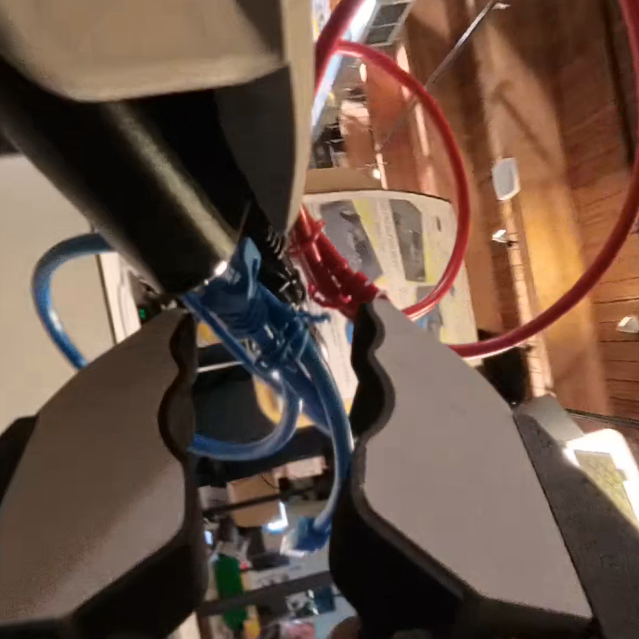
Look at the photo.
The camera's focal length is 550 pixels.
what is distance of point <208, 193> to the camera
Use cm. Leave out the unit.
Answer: 10.2
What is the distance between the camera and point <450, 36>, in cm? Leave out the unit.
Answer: 507.3
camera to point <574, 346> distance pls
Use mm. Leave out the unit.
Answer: 3817
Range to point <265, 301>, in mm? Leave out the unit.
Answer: 130
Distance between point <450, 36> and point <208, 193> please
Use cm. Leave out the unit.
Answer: 565.3
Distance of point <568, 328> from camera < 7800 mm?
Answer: Yes
